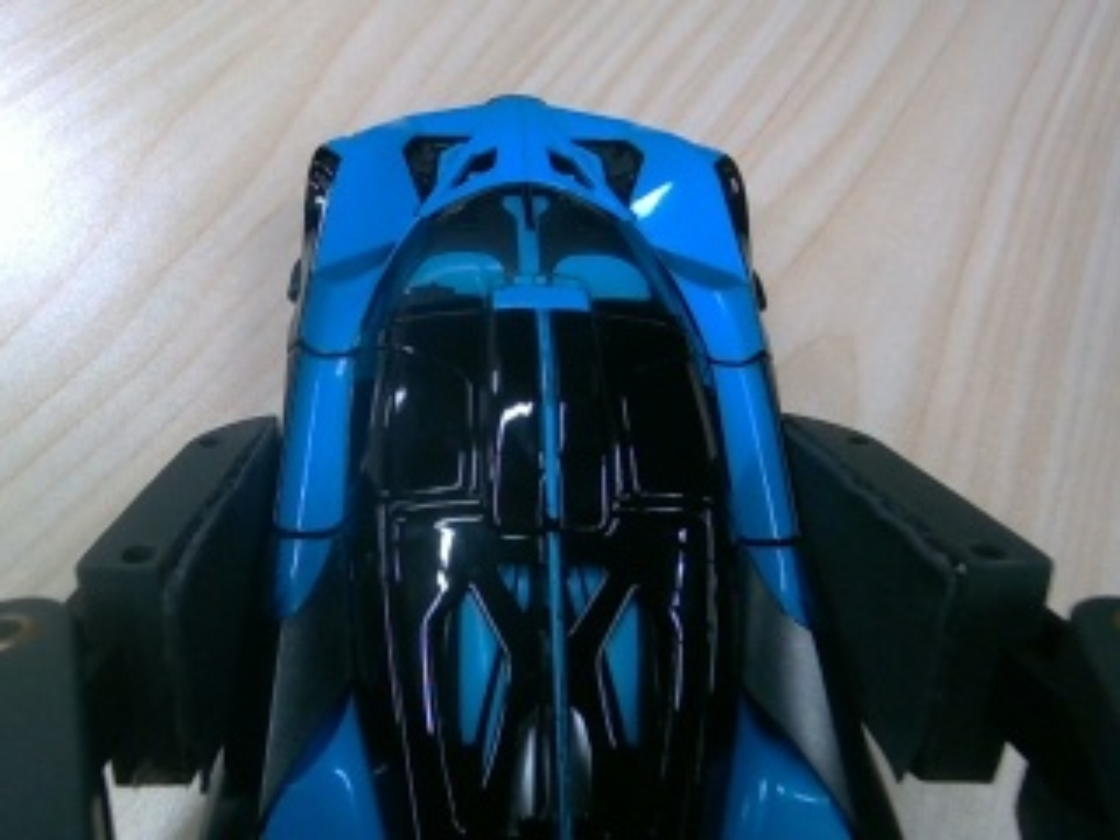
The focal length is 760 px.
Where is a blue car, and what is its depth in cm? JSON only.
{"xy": [551, 673], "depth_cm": 7.1}
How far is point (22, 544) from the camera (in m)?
0.110
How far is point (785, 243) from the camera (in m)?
0.144
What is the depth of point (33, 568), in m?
0.108
